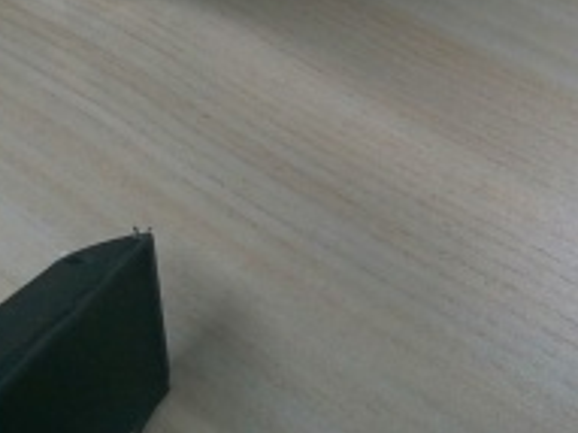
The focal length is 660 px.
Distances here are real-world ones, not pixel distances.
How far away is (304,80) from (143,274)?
0.06m

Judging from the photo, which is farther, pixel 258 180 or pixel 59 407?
pixel 258 180

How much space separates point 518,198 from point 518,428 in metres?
0.04

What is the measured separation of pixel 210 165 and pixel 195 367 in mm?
36

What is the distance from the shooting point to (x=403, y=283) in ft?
0.34

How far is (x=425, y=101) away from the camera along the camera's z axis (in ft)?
0.39

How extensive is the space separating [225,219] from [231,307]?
0.62 inches

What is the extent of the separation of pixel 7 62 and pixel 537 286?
4.21 inches

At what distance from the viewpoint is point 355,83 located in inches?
4.83

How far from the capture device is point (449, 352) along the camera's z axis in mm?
97

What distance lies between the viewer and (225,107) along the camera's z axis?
0.407 ft

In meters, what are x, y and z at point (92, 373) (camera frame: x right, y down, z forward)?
(-0.019, 0.016, 0.070)

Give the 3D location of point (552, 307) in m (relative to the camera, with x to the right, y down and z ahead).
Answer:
(0.041, 0.014, 0.097)

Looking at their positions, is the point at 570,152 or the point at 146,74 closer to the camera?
the point at 570,152

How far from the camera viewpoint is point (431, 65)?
0.401 ft

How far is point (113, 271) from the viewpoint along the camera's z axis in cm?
7.6

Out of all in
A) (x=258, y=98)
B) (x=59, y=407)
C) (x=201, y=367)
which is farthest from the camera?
(x=258, y=98)

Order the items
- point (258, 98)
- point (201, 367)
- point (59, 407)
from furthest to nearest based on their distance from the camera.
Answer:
point (258, 98)
point (201, 367)
point (59, 407)

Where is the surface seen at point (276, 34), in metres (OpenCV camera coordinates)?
(-0.002, -0.035, 0.131)

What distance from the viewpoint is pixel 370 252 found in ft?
0.35

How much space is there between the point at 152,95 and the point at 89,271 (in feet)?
0.19

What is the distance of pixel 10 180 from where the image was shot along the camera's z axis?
12.3 cm

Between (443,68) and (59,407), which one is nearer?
(59,407)
